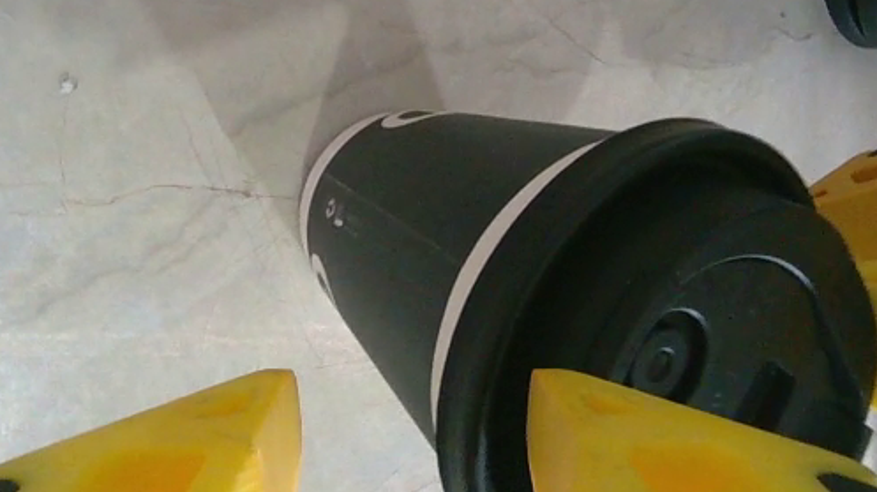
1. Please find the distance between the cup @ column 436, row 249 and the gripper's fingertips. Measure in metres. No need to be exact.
That's about 0.04 m.
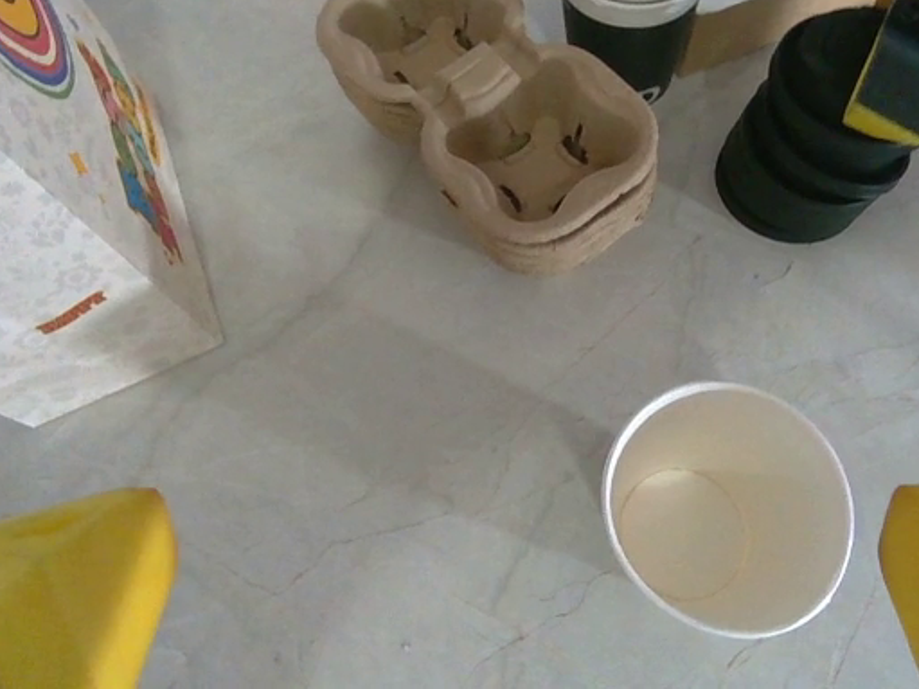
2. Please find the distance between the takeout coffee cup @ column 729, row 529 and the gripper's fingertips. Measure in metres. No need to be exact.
That's about 0.29 m.
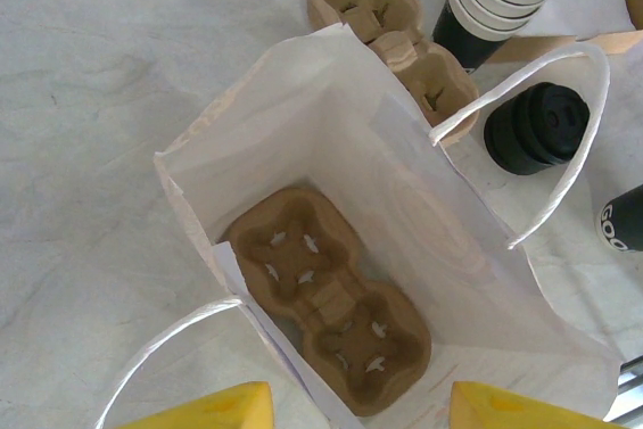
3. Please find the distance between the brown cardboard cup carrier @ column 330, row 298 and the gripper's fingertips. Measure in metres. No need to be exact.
That's about 0.32 m.
